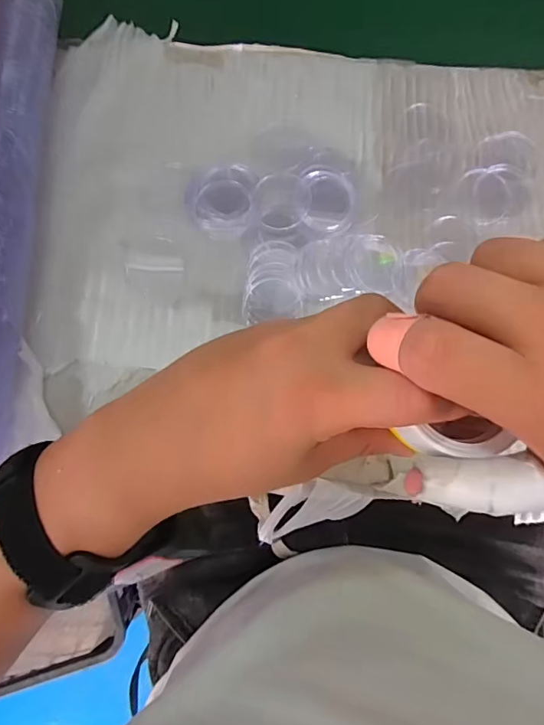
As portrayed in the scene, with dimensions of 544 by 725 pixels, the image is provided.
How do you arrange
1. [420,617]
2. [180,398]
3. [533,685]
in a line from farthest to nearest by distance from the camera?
[420,617] > [533,685] > [180,398]

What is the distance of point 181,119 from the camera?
36.4 cm

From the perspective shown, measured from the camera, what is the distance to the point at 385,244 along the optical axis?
360mm

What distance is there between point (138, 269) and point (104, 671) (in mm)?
527

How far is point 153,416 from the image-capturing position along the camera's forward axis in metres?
0.185

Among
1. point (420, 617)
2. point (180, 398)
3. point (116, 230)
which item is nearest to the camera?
point (180, 398)

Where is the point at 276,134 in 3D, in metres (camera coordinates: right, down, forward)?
(0.003, -0.180, 0.365)

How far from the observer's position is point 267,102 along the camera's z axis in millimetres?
370

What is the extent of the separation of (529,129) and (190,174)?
0.272 meters

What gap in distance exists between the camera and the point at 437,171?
1.220 feet

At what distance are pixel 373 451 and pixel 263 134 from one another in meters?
0.274

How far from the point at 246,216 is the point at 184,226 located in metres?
0.048

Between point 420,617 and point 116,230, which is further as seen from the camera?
point 116,230

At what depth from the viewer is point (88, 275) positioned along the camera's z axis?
341 mm

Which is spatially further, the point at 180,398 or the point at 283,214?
the point at 283,214

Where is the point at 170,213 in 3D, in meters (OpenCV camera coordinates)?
(-0.078, -0.113, 0.350)

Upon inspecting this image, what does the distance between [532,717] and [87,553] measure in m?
0.218

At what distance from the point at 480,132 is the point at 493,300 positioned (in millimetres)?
297

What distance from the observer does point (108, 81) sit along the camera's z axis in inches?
14.30

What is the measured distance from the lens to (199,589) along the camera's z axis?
40.4cm

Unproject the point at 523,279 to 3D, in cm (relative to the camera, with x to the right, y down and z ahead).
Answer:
(7.8, -2.6, 14.8)

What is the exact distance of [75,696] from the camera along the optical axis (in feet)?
1.854
